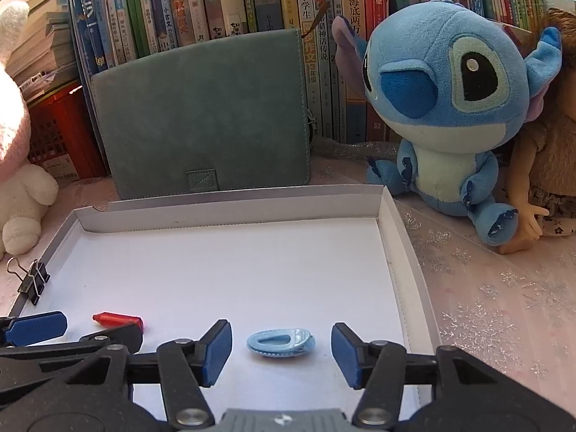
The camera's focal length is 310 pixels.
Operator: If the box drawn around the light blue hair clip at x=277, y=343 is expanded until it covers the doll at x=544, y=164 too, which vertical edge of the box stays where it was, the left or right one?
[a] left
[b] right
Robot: [a]
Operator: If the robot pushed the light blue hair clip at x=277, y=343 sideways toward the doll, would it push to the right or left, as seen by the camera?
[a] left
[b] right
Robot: [b]
